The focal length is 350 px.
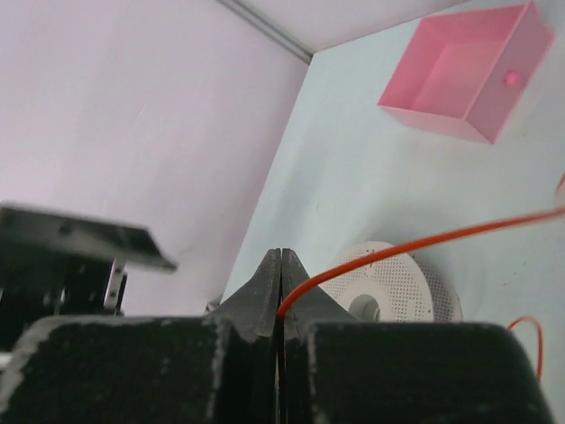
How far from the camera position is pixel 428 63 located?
1.854ft

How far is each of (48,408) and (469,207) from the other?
1.642ft

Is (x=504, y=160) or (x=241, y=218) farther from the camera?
(x=241, y=218)

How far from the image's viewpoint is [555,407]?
326mm

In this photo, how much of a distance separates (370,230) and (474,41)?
0.322m

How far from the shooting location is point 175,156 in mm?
845

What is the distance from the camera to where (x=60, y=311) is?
0.875 ft

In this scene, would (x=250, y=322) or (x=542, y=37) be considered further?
(x=542, y=37)

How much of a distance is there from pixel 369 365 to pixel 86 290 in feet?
0.975

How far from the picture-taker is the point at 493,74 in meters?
0.412

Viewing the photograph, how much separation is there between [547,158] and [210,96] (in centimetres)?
69.9

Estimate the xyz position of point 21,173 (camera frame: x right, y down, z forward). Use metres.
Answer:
(-0.525, -0.077, 0.704)

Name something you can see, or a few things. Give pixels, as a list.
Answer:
- orange wire (398,250)

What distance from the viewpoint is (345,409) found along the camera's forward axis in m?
0.029

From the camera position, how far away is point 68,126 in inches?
28.68

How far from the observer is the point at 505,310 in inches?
15.12

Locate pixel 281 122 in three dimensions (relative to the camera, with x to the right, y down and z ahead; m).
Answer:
(-0.002, -0.244, 0.965)

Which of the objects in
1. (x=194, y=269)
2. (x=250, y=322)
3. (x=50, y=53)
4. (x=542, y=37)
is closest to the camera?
(x=250, y=322)
